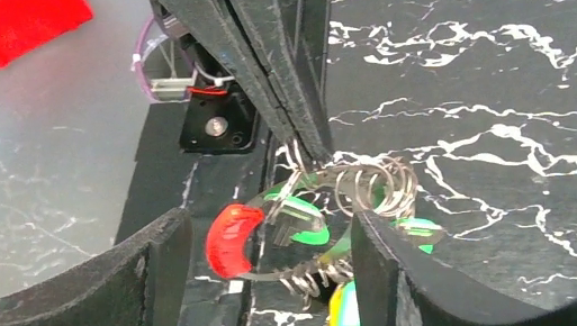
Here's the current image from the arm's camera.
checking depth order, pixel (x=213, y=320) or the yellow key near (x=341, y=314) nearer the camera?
yellow key near (x=341, y=314)
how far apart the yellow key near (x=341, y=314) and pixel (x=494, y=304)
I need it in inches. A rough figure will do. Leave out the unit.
10
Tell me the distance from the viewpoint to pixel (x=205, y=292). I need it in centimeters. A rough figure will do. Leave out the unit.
37
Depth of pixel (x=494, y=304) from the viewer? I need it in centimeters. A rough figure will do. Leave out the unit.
7
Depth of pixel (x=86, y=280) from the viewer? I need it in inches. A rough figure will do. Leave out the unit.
4
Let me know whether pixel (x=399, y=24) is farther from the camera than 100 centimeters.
Nope
